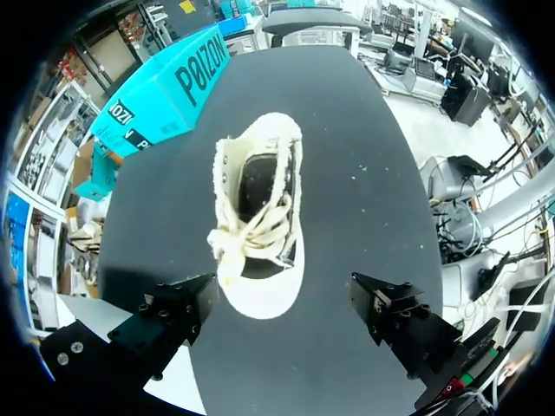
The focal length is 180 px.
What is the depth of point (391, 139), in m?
0.26
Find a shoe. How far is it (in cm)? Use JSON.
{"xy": [255, 238], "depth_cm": 14.9}
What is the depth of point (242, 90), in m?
0.35
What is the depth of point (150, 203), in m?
0.28
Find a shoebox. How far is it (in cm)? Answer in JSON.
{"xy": [157, 106], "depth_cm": 24.2}
